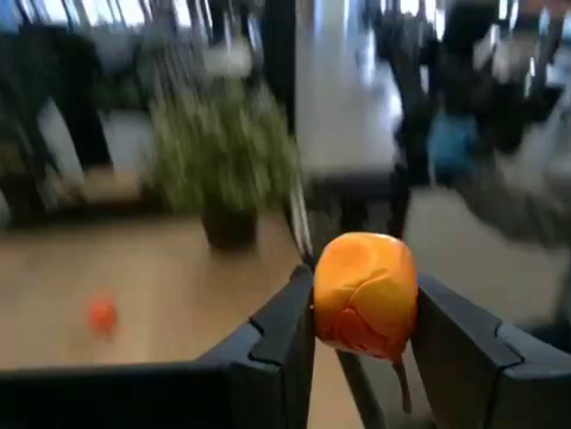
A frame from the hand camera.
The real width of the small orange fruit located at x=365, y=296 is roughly 24 mm.
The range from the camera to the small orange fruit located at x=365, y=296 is 87 mm.
